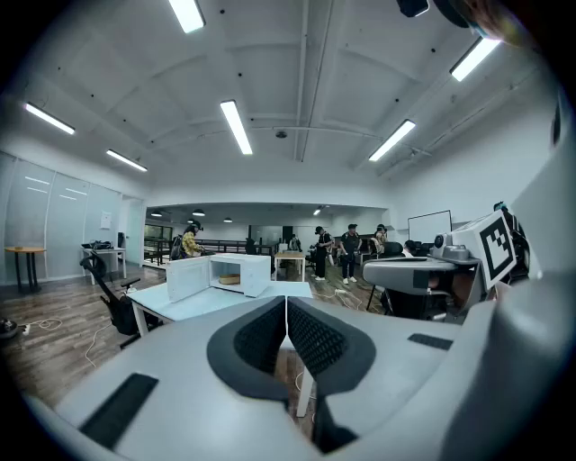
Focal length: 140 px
Operator: Pixel 316,258 farther than pixel 211,302 by?
(A) 1.9 m (B) 3.2 m
Robot: B
Operator: What's the depth to pixel 255,174?
(A) 8.6 m (B) 3.5 m (C) 5.5 m (D) 2.2 m
Robot: B
Operator: Estimate the camera's range to pixel 189,157.
(A) 3.4 m (B) 0.9 m (C) 0.4 m (D) 1.7 m
Robot: A
Operator: In this picture, how far from the camera is pixel 322,135?
(A) 1.7 m (B) 1.1 m (C) 2.6 m (D) 0.7 m
Robot: C
